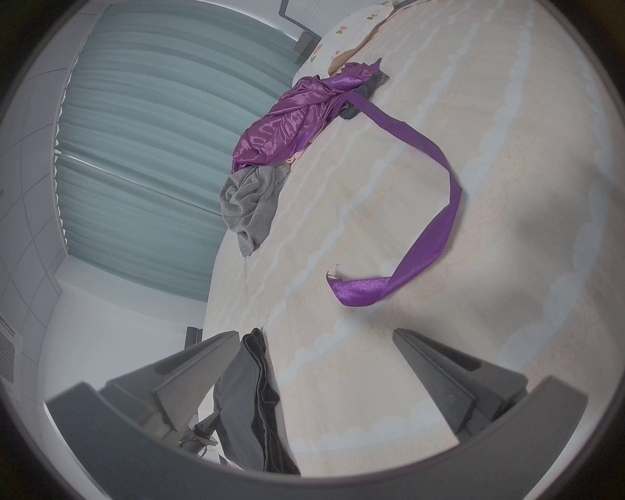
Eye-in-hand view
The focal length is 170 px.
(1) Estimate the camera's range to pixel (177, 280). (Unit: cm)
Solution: Looks like 198.3cm.
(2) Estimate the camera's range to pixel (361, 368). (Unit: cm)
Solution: Looks like 9.6cm.
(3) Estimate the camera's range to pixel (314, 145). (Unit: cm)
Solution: Looks like 29.0cm.
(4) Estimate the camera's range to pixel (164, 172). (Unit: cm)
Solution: Looks like 114.2cm.
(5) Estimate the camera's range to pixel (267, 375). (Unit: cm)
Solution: Looks like 17.8cm.
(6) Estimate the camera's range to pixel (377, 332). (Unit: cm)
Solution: Looks like 9.7cm.
